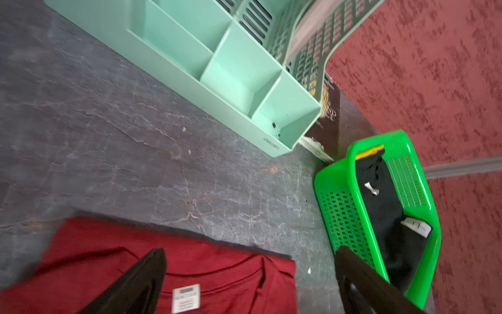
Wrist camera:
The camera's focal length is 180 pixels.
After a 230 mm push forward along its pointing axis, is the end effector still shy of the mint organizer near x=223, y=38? No.
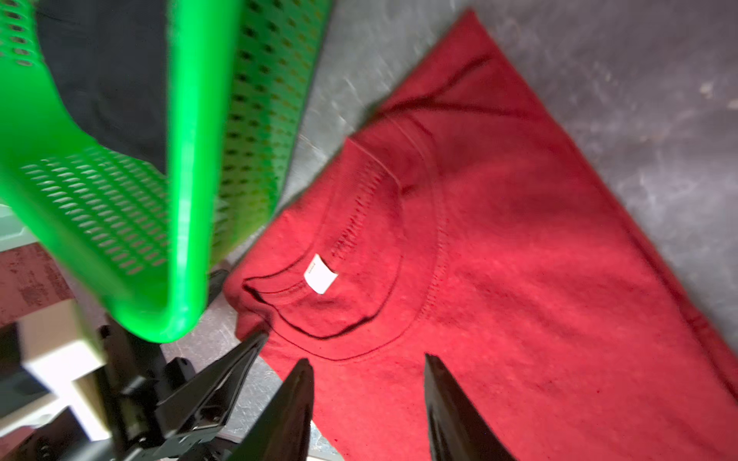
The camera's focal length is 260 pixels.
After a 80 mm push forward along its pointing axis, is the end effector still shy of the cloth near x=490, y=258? No.
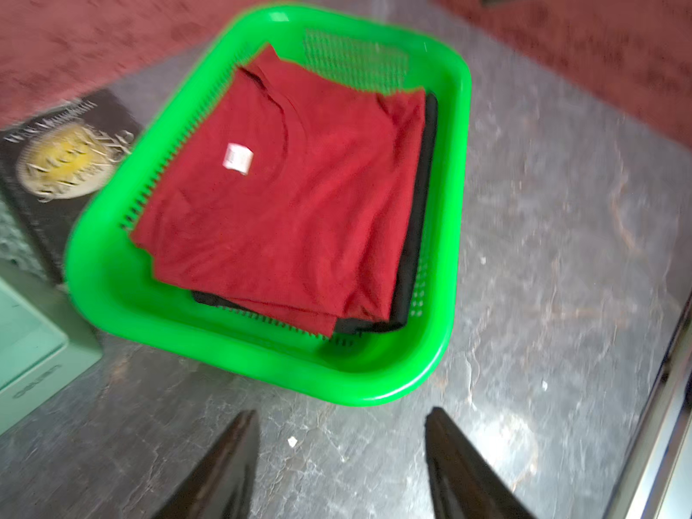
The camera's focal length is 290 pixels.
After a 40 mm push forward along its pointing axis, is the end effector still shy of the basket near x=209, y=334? Yes.
